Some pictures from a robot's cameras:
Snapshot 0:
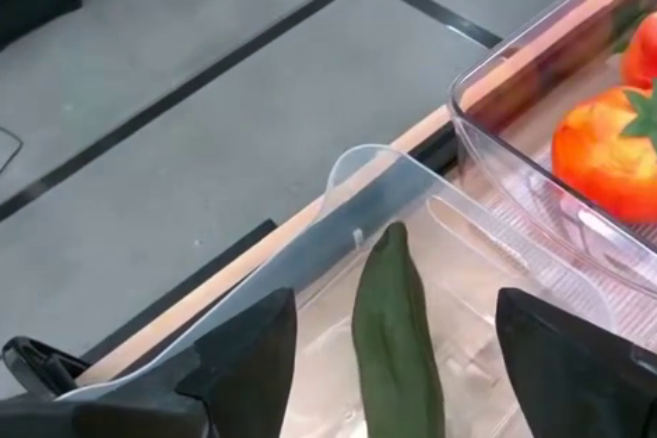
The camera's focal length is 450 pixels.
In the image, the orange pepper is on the right.
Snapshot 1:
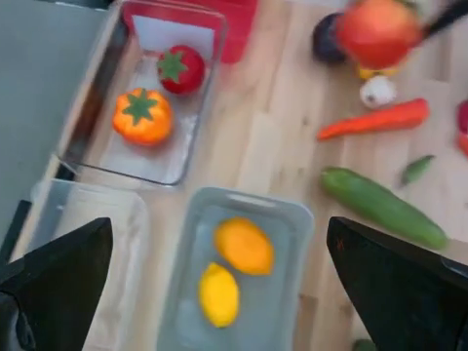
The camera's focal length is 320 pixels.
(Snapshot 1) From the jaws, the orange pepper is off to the left as seen in the photo.
